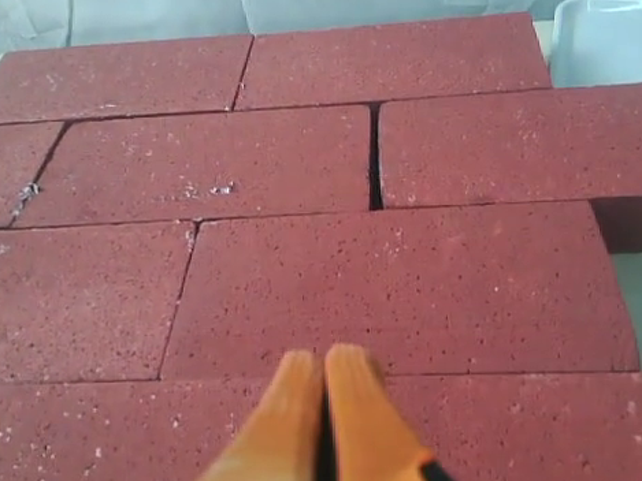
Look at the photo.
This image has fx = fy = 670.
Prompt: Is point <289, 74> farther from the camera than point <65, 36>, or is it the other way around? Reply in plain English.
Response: As for point <289, 74> and point <65, 36>, the farther away is point <65, 36>.

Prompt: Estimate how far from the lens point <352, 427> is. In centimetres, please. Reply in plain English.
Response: Point <352, 427> appears at a camera distance of 8.9 centimetres.

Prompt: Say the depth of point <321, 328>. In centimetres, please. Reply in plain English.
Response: Seen from the camera, point <321, 328> lies at a depth of 35.8 centimetres.

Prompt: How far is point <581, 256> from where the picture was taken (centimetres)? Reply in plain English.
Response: The distance from the camera to point <581, 256> comes out to 36.8 centimetres.

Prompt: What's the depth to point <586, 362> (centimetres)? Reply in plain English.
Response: Seen from the camera, point <586, 362> lies at a depth of 32.2 centimetres.

